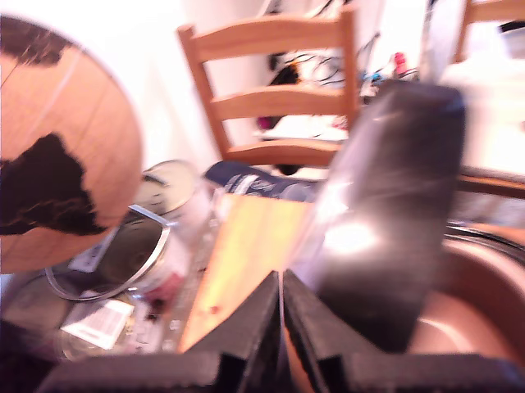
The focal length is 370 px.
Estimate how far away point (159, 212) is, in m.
0.526
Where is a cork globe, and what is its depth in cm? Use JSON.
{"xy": [71, 155], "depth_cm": 31.1}
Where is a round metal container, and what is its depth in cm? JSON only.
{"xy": [174, 192], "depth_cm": 54.5}
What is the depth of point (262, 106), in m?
0.803
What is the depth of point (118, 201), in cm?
37.5
